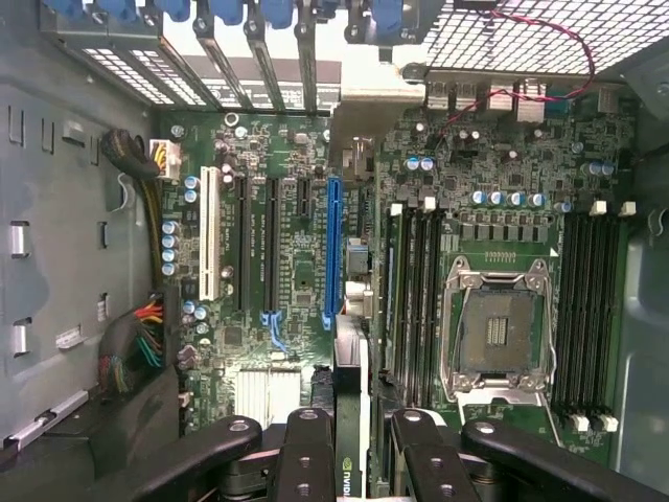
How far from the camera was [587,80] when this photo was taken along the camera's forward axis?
245 mm

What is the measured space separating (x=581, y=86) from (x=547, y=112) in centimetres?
2.4

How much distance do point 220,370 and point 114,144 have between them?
158mm

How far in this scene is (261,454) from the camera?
9.3cm

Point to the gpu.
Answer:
(351, 366)

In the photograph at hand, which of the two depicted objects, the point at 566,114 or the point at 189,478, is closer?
the point at 189,478

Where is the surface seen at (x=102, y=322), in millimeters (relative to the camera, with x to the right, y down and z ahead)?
(-124, 36, 219)

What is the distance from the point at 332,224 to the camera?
0.899 feet

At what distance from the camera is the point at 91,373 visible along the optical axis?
20.7 cm

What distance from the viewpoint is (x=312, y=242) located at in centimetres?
27.9

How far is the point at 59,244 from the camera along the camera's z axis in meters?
0.181

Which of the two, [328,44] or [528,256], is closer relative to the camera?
[328,44]

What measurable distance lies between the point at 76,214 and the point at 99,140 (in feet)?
0.144

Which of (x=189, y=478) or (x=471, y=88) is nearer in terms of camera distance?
(x=189, y=478)

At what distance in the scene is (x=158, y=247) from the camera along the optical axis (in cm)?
27.1

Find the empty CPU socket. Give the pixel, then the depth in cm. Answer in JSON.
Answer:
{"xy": [497, 329], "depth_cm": 28.6}

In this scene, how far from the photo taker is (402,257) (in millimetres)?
279

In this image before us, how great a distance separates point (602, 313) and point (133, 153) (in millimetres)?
319

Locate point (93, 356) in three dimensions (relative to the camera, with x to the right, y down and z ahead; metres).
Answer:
(-0.123, 0.051, 0.209)
